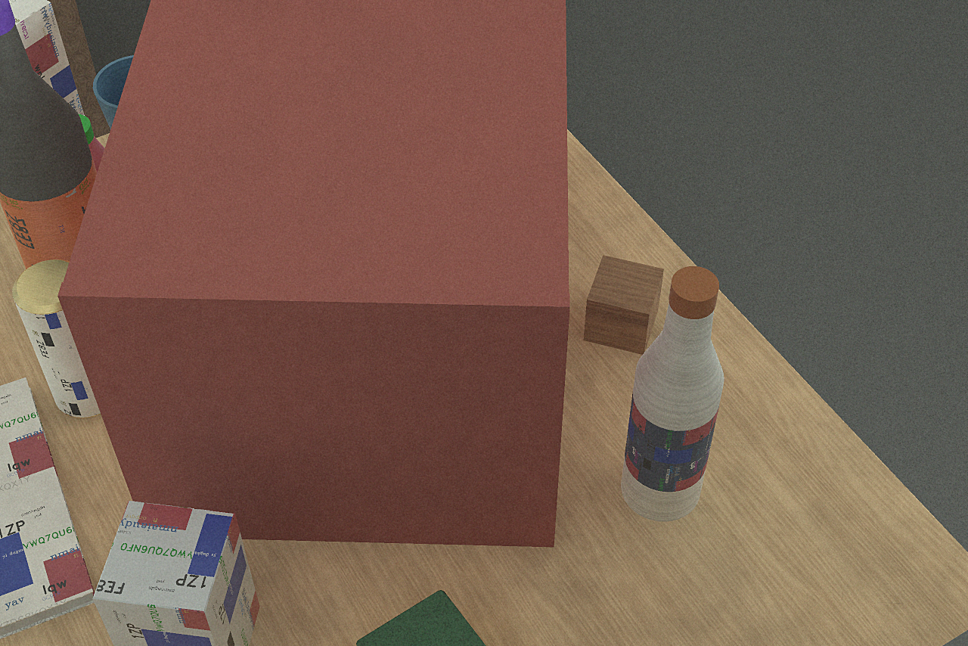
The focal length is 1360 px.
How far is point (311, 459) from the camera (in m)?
0.923
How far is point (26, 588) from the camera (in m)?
0.963
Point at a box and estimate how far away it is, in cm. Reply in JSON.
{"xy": [177, 579], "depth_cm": 84.3}
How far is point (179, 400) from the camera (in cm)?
87.7
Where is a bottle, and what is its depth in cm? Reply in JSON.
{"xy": [674, 404], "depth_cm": 90.6}
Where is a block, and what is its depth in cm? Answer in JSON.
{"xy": [622, 304], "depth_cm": 108.4}
